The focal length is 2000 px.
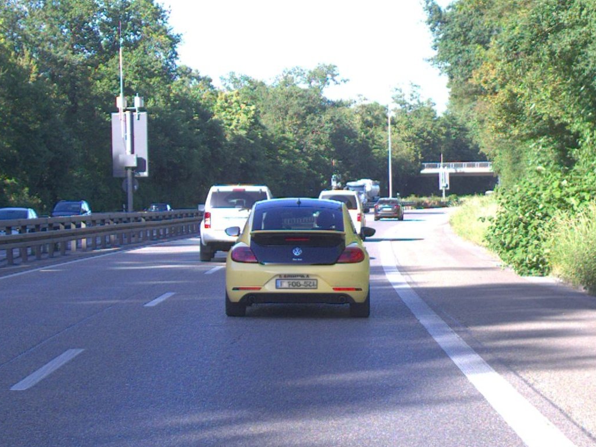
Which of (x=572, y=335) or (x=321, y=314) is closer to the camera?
(x=572, y=335)

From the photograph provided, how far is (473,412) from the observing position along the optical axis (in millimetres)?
13840

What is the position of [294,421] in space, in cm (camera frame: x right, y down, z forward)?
(-2, 130, 1321)

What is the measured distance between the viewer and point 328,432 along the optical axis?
12.8 metres

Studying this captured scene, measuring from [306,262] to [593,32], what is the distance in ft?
75.4

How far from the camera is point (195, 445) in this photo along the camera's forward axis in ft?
39.5

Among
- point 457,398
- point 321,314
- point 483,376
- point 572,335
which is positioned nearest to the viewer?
point 457,398

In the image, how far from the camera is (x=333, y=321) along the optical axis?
77.2 feet

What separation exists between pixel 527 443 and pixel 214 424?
7.03 feet

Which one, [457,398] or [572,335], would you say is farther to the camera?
[572,335]

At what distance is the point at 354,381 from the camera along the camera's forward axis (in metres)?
16.1

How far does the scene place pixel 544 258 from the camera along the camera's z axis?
3906 cm

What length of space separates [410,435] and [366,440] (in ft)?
1.21

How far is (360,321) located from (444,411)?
31.6ft

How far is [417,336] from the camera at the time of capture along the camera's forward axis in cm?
2104

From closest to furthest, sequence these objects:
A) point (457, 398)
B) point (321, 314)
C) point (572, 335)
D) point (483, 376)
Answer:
point (457, 398) → point (483, 376) → point (572, 335) → point (321, 314)

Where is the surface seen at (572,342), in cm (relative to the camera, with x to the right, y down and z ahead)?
(278, 120, 2023)

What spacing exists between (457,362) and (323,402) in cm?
371

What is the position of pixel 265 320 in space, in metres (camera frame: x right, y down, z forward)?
(-0.37, 1.12, 23.19)

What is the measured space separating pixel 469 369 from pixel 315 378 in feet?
5.21

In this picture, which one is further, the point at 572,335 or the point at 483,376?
the point at 572,335

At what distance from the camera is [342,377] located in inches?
642

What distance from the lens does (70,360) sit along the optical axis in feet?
58.2
